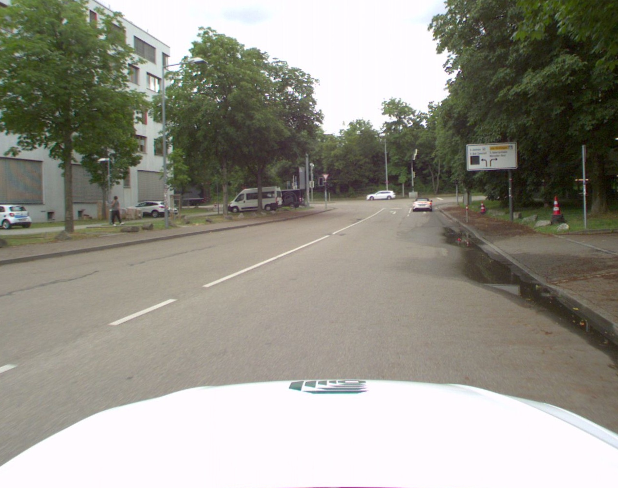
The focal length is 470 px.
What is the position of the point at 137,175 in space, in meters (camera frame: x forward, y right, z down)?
(51.07, -18.61, -7.41)

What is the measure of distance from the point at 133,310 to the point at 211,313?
1.09 metres

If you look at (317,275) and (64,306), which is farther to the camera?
(317,275)

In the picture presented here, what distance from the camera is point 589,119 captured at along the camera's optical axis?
51.1 feet

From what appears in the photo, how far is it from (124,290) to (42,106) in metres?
12.0

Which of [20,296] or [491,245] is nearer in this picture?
[20,296]

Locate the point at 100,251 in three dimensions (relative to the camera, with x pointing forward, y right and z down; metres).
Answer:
(14.73, -6.40, 0.18)

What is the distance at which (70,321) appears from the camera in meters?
6.09

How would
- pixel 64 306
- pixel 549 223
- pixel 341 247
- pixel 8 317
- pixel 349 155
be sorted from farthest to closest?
pixel 349 155 → pixel 549 223 → pixel 341 247 → pixel 64 306 → pixel 8 317

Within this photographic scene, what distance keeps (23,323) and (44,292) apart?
190 centimetres

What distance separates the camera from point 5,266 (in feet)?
37.5

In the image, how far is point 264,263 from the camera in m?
11.6

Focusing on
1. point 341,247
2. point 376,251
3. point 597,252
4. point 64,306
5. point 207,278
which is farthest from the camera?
point 341,247

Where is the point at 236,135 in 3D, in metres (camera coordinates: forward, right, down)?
(32.46, -5.06, -7.56)

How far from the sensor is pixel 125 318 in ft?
20.4

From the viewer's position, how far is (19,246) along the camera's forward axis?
596 inches

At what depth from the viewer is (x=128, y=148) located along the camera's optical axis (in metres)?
38.5

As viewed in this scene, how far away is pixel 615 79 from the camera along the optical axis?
16.3 metres

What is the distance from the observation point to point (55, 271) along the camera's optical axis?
1031 cm

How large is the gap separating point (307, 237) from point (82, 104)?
10818 millimetres

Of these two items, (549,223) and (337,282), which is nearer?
(337,282)

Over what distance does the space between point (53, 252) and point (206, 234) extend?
8.73 m

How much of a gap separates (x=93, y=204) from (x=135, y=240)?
1220 inches
